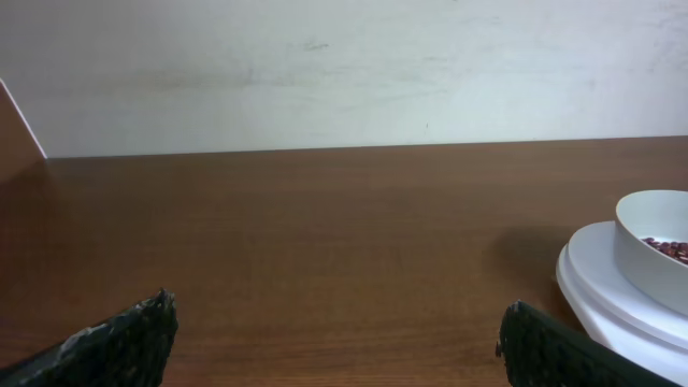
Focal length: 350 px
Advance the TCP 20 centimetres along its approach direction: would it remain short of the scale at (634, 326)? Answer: no
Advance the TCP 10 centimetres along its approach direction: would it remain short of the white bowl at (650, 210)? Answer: yes
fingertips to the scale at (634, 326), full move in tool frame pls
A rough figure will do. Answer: The TCP reaches the scale at (634, 326) after a tool-frame translation of 21 centimetres to the right, 12 centimetres down and 11 centimetres forward.
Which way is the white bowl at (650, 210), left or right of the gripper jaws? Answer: For the white bowl at (650, 210), it's right.
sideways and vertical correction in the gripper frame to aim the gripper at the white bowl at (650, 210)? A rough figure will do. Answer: Aligning the claw with the white bowl at (650, 210) in the gripper frame takes 27 centimetres to the right and 7 centimetres down.
